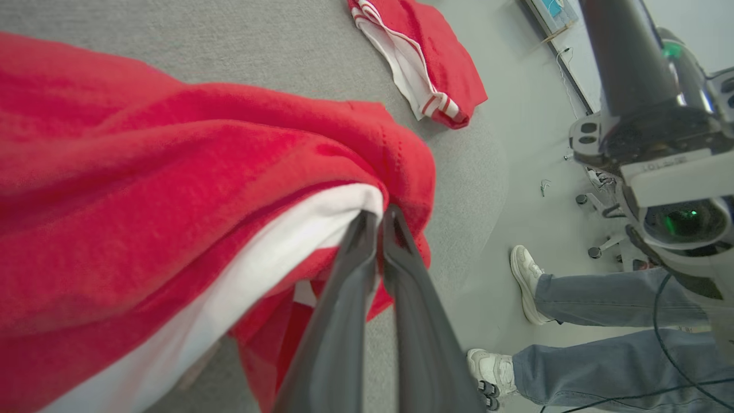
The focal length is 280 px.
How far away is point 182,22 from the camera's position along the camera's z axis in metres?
0.166

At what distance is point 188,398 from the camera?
0.390 ft

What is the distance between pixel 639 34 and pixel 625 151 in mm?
45

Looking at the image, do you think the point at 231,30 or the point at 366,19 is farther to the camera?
the point at 366,19

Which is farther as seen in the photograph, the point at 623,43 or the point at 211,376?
the point at 211,376

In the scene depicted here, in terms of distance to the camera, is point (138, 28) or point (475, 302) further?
point (475, 302)

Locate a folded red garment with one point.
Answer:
(436, 63)

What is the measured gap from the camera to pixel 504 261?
3.294ft

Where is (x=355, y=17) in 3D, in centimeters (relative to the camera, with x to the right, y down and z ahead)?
(-1.0, -18.8, 28.2)

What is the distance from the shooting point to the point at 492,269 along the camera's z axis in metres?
0.944

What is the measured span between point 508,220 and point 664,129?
1091 millimetres

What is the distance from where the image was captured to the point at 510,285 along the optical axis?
0.990m

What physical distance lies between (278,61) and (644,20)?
0.206 meters

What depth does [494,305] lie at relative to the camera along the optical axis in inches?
35.15

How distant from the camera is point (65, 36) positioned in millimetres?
122

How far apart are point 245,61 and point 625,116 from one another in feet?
0.695

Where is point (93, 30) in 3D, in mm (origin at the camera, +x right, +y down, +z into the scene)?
(-138, -86, 132)

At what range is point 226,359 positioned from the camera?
13.3 cm
